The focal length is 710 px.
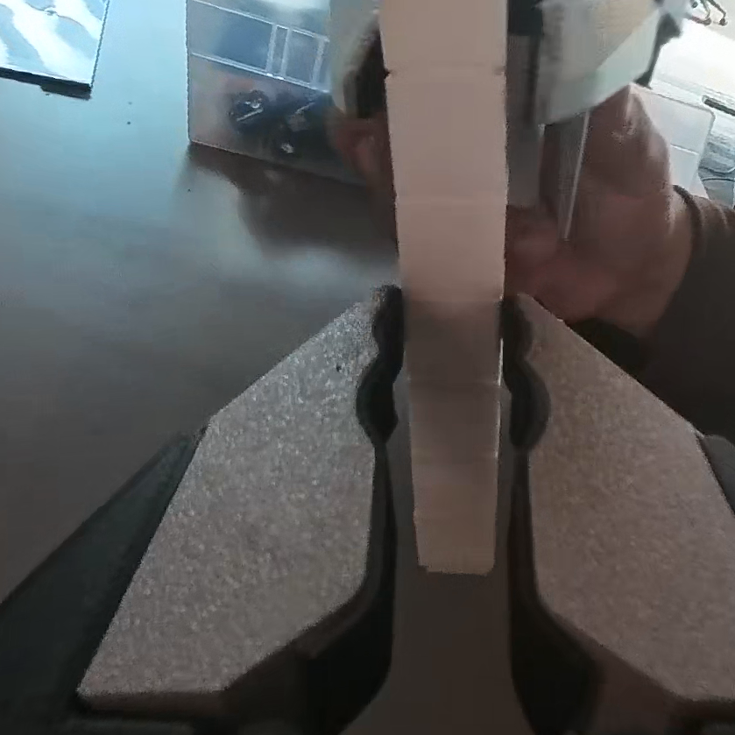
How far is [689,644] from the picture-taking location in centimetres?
6.5

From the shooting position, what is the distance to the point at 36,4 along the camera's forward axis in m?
0.483

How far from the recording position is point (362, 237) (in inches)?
14.75

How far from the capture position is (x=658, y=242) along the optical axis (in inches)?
10.67

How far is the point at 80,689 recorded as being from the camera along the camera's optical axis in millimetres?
69

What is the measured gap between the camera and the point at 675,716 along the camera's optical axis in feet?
0.196

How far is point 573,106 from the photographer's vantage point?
0.394 ft

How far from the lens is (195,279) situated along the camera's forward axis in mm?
316

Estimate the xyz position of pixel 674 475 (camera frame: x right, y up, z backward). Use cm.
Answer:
(3.9, -1.3, -8.4)

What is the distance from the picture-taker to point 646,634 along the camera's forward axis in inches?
2.61
